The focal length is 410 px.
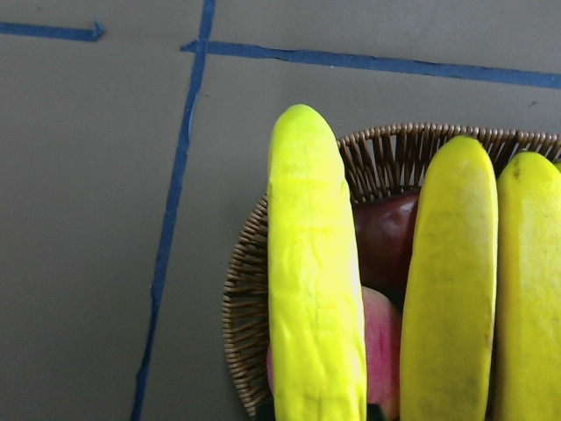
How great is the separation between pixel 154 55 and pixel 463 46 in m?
0.234

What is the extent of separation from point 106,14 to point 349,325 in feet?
1.085

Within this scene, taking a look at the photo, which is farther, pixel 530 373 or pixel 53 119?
pixel 53 119

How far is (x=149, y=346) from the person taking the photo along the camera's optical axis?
31.0 centimetres

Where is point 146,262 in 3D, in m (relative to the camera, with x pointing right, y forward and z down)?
(-0.105, 0.315, 0.042)

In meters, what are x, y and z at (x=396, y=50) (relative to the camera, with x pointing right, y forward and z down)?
(0.084, 0.295, -0.116)

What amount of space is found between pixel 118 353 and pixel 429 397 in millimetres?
236

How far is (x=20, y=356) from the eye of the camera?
327 millimetres

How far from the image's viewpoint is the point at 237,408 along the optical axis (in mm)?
295

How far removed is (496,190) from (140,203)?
0.248 m

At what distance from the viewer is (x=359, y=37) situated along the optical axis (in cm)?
30.0

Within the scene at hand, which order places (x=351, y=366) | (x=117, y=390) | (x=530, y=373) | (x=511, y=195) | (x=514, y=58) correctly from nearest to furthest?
(x=351, y=366)
(x=530, y=373)
(x=511, y=195)
(x=514, y=58)
(x=117, y=390)

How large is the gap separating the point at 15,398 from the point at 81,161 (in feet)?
0.652

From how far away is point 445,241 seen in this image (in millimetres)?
186

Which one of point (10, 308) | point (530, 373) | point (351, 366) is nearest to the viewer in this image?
point (351, 366)

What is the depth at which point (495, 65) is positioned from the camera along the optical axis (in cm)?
28.4

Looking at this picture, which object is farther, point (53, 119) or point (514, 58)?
point (53, 119)

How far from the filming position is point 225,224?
0.306 metres

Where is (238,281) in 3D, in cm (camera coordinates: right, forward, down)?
(-2.8, 26.4, 4.7)

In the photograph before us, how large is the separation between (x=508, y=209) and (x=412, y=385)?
0.308 ft

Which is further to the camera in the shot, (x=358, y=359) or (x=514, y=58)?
(x=514, y=58)

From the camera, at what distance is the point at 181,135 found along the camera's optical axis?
31.7 centimetres

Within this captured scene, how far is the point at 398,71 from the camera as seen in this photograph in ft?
0.964
